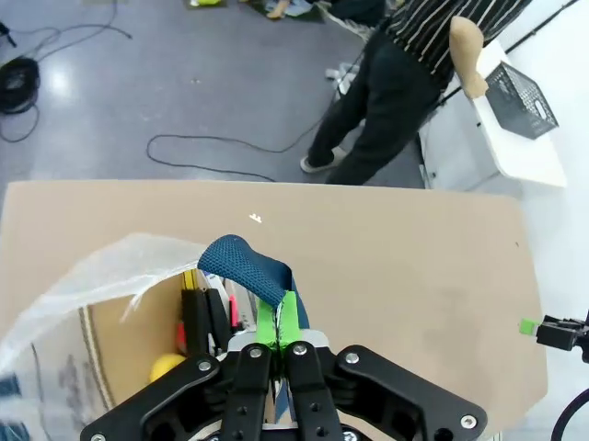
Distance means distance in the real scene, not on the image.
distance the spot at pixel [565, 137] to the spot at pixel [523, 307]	97 cm.
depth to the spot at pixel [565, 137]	111 cm.
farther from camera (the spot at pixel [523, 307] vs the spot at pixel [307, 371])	The spot at pixel [523, 307].
